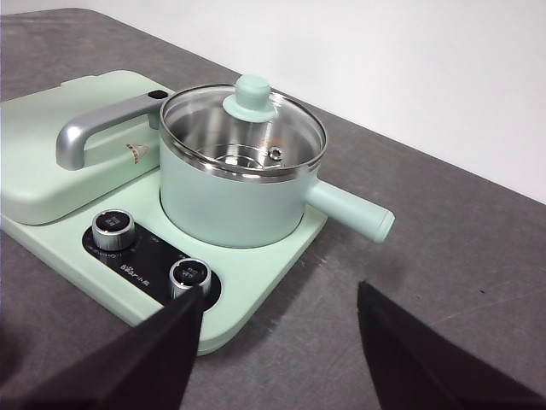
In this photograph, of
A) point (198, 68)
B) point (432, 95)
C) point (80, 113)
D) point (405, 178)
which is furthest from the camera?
point (198, 68)

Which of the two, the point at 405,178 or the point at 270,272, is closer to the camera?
the point at 270,272

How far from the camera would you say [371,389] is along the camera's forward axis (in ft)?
1.143

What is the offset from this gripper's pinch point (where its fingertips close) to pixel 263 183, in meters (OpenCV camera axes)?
(-0.015, -0.047, 0.201)

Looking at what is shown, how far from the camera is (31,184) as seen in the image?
1.098 ft

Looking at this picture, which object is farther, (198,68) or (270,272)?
(198,68)

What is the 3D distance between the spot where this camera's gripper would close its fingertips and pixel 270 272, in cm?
23.7

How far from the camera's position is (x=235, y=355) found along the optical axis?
1.135 feet

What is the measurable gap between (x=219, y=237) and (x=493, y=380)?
12.00 inches

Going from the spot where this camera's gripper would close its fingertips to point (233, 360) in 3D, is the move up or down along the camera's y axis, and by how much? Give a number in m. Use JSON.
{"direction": "down", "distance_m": 0.109}

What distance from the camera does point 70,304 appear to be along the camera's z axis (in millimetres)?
352

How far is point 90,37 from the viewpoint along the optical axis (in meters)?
0.844

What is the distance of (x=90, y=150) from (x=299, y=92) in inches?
21.17

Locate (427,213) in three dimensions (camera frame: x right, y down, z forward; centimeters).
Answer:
(22.3, 1.5, 58.1)

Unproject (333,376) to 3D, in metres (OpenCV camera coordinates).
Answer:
(0.049, 0.157, 0.351)

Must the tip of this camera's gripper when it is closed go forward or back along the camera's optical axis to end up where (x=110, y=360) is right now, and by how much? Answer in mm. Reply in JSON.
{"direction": "back", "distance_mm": 45}

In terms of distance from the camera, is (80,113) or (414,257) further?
(414,257)

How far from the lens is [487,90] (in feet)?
2.130

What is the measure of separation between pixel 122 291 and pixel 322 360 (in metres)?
0.190

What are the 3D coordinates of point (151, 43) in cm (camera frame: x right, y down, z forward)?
(-29.6, -37.0, 89.2)

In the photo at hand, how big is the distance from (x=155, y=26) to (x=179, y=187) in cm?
75.0

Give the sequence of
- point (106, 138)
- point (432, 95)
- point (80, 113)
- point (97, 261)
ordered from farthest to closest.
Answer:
point (432, 95), point (80, 113), point (106, 138), point (97, 261)

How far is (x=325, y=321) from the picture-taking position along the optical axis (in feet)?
1.293

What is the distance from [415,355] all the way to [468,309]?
1.386ft

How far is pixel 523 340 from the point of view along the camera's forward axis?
0.426 metres

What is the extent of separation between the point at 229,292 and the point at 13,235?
0.671ft

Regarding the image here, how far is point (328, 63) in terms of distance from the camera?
2.509 feet
